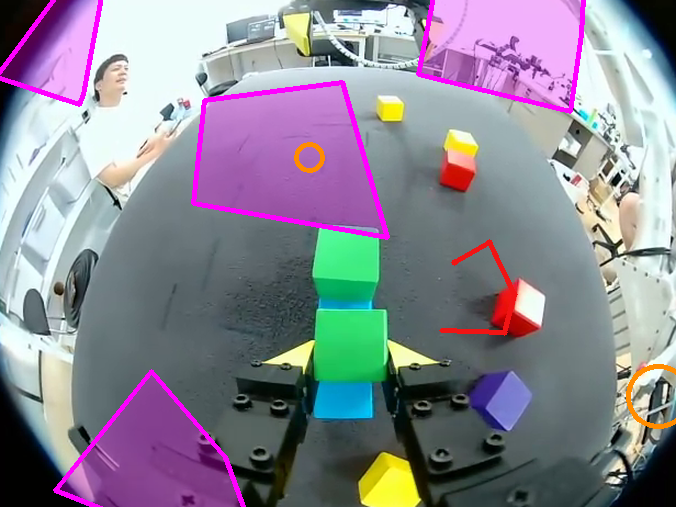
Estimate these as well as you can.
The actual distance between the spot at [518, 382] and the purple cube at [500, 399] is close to 18 mm.
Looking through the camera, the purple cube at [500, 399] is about 91 mm away.
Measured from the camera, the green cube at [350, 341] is 88 mm away.
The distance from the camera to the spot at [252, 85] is 420 mm.
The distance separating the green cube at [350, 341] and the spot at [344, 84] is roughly 478 mm.
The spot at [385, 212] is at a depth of 199 mm.
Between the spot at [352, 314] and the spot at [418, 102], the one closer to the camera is the spot at [352, 314].
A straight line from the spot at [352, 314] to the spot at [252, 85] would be 583 mm long.
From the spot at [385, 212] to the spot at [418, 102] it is 287 mm.
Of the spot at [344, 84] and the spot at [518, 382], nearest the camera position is the spot at [518, 382].
